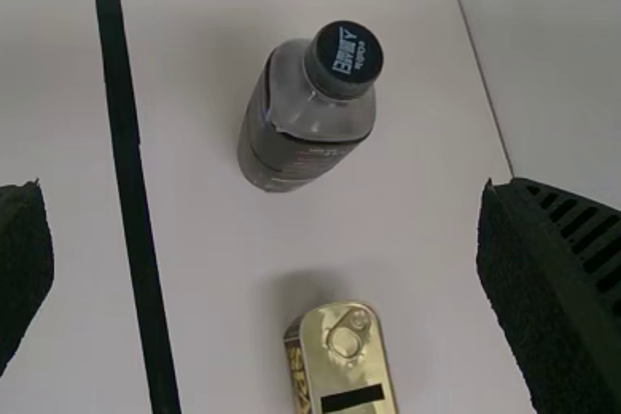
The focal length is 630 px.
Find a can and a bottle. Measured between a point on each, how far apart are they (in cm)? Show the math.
Can: at (346, 406), depth ≈ 38.7 cm
Bottle: at (311, 112), depth ≈ 35.1 cm
Difference in the image plane ≈ 18.1 cm
Depth difference = 38.7 - 35.1 = 3.6 cm
Total distance = √(difference in the image plane² + depth difference²) = √(18.1² + 3.6²) = 18.5 cm
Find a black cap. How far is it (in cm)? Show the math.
Pixel: (346, 54)
Edges: (323, 91), (365, 27)
Size in the image = √((365 - 323)² + (91 - 27)²) = 77 px
True size ≈ 4.3 cm
Distance from the camera = focal length × true size / size in the image = 630 × 4.3 / 77 = 35.2 cm
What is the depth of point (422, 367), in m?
0.459
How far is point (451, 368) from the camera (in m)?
0.465
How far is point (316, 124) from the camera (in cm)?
35.5
